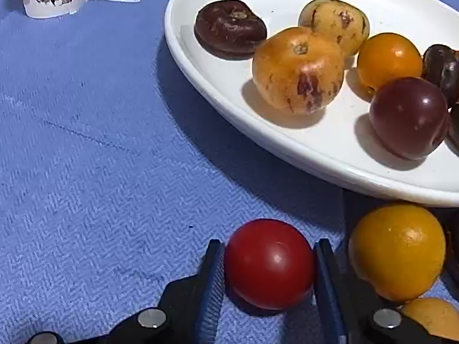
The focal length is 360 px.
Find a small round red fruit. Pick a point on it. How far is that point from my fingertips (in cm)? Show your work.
Where the fingertips would meet: pixel (266, 256), depth ≈ 13.1 cm
Small round red fruit: pixel (271, 263), depth ≈ 10.7 cm
Ahead = object depth − fingertip depth = 10.7 − 13.1 = -2.4 cm
Right of the fingertips ≈ 0.1 cm
Down from the fingertips ≈ -0.4 cm
Distance = √(ahead² + right² + down²) = √((-2.4)² + 0.1² + (-0.4)²) = 2.4 cm
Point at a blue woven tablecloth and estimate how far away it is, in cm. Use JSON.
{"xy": [10, 158], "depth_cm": 13.8}
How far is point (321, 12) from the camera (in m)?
0.190
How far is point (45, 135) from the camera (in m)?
0.150
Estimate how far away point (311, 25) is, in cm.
19.4
